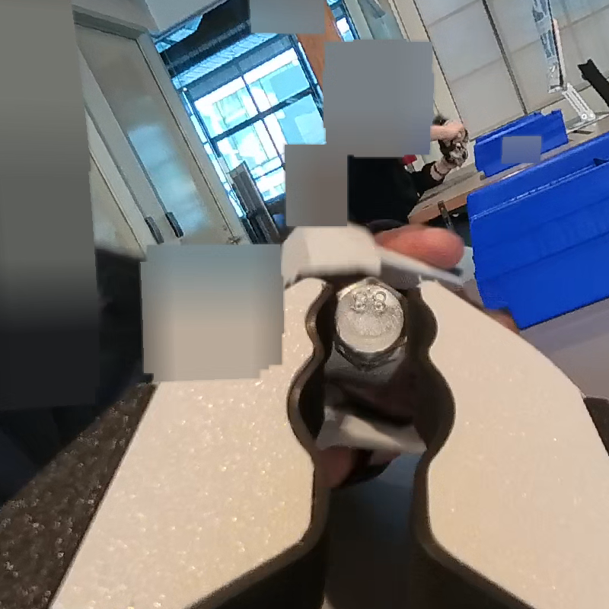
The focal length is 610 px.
| nearer of the bolt near (368, 324) and the spot at pixel (470, 328) | spot at pixel (470, 328) |
| the spot at pixel (125, 526) z-depth (m) | 0.07 |
| the spot at pixel (564, 336) camera range (m) | 0.44 |
| the spot at pixel (106, 607) depth estimate (m) | 0.07 |
| line length the bolt near (368, 324) to the spot at pixel (125, 526) (m) | 0.08 |
